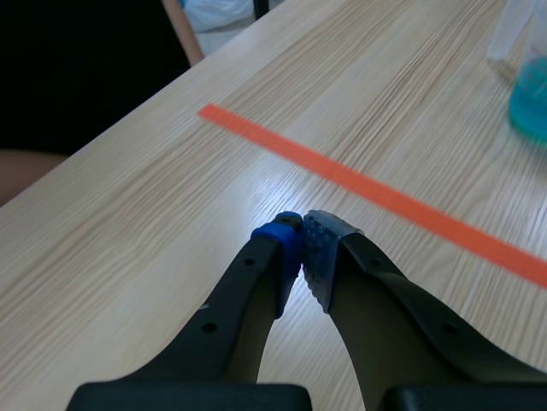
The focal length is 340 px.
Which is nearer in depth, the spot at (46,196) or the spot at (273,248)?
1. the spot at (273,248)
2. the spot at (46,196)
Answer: 1
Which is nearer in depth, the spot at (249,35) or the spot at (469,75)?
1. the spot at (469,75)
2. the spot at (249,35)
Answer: 1
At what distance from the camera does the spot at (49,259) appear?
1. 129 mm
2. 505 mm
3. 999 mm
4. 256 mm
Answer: 4
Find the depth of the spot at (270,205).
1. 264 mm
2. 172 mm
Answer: 1
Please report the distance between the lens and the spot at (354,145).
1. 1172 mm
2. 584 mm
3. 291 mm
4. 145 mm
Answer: 3
